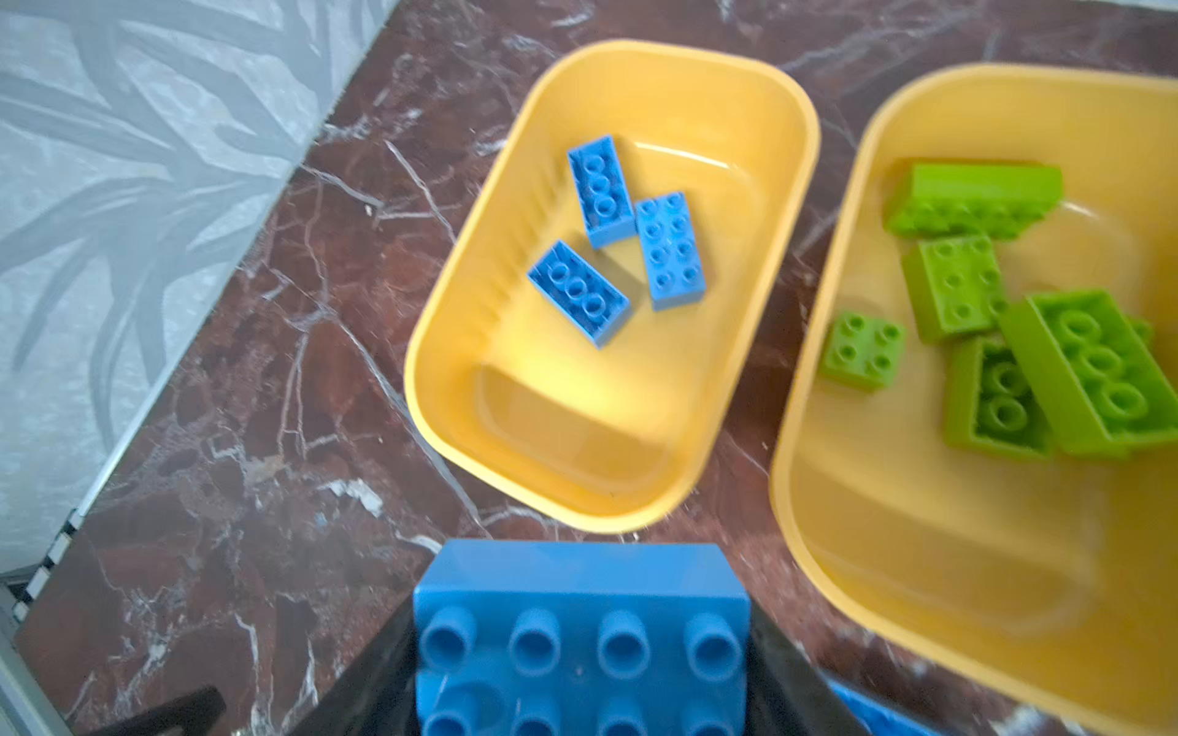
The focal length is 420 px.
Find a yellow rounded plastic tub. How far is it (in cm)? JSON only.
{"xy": [583, 427], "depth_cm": 25.9}
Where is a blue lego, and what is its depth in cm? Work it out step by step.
Position in the image: (664, 216)
Endpoints: (658, 197), (681, 304)
Size in the image = sqrt((681 - 658)^2 + (304 - 197)^2) = 109 px
True size: about 6.7 cm
Distance from the camera = focal length * true size / size in the image = 420 * 6.7 / 109 = 25.8 cm
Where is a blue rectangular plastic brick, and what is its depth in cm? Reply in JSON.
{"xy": [574, 640], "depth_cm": 7.4}
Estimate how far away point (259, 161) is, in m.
0.422
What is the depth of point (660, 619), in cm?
7.3
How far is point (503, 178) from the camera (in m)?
0.246
